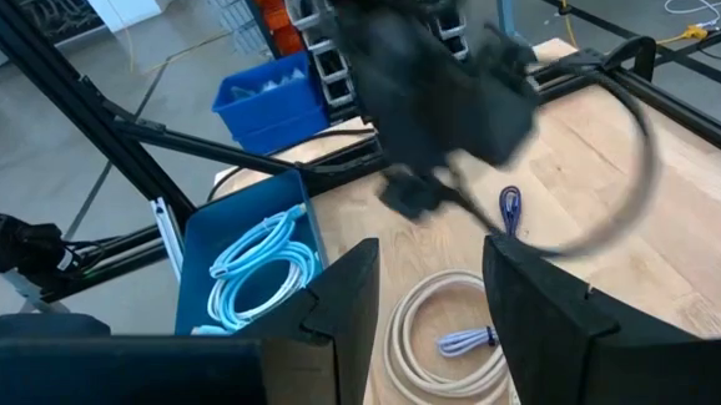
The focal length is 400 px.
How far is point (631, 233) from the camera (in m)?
0.453
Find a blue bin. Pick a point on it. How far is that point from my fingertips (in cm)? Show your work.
Where the fingertips would meet: at (429, 252), depth: about 10.9 cm
Blue bin: at (248, 114), depth: about 222.8 cm
Forward = object depth - fingertip depth = 222.8 - 10.9 = 211.9 cm
Right of the fingertips: about -79.6 cm
Down from the fingertips: about -40.4 cm
Total distance = sqrt(forward^2 + right^2 + down^2) = sqrt(211.9^2 + (-79.6)^2 + (-40.4)^2) = 229.9 cm
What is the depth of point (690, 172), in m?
0.489
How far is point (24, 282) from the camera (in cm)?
66.6
